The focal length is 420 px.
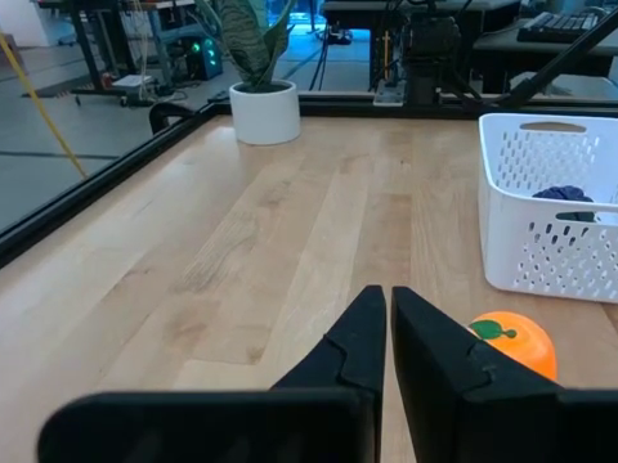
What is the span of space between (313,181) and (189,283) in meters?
0.208

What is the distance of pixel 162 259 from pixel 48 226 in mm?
135

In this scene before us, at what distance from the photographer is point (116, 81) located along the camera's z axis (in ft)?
12.611

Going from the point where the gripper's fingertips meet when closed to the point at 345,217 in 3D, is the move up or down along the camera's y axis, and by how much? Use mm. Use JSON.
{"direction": "up", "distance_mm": 34}

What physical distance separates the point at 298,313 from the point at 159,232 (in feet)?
0.619

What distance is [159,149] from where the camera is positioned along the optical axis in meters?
0.604

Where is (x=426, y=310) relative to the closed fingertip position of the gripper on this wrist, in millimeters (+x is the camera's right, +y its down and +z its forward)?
(4, -3, -21)

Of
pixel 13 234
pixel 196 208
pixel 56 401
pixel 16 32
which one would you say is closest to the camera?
pixel 56 401

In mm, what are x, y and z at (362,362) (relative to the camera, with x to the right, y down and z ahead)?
(9, 21, 66)

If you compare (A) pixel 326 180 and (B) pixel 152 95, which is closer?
(A) pixel 326 180

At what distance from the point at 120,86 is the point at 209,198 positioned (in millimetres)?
3811

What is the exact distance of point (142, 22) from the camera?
373.3cm

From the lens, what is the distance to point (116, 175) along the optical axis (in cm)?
52.4

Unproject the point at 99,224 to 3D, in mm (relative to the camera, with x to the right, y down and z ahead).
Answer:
(-209, -7, 442)

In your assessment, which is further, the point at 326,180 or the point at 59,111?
the point at 59,111

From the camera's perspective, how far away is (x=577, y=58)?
0.594m

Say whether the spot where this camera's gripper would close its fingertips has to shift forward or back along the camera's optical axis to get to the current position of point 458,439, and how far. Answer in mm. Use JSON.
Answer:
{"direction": "back", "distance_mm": 49}

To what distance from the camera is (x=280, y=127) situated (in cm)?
61.1

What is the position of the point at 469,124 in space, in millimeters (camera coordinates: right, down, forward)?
(261, -175, 655)

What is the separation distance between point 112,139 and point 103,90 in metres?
0.985

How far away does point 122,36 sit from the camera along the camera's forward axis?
378.9 cm

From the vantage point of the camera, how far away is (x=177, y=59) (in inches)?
156.86

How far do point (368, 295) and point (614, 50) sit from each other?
1.006 meters

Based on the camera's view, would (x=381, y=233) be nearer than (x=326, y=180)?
Yes

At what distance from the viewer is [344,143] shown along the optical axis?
0.607m

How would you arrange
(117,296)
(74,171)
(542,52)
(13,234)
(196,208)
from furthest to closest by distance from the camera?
(74,171), (542,52), (196,208), (13,234), (117,296)

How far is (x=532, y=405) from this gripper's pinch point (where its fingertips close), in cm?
6.9
